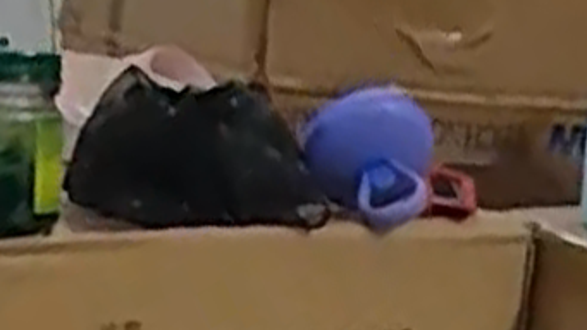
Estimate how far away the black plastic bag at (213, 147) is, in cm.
56.2
